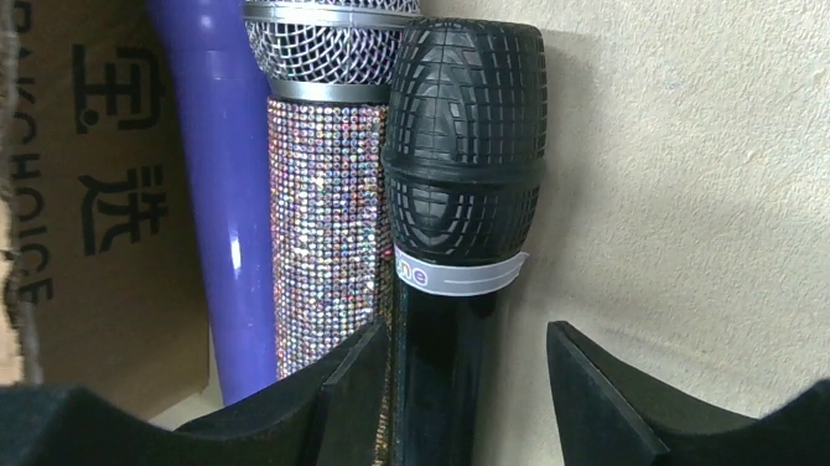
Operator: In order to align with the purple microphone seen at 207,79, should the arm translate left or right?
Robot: Should be left.
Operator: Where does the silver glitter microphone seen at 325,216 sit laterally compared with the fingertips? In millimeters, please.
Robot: About 40 mm left.
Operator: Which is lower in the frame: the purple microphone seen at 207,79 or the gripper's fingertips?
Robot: In the frame, the gripper's fingertips appear lower than the purple microphone seen at 207,79.
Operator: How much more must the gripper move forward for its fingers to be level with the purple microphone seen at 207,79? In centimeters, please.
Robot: 6.1 cm more.
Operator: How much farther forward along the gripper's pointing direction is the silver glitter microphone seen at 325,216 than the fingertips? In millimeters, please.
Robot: The silver glitter microphone seen at 325,216 is 26 mm ahead.
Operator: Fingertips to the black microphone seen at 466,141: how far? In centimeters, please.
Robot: That's about 5.3 cm.
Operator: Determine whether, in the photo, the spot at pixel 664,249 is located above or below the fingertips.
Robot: The spot at pixel 664,249 appears above the fingertips in the photo.
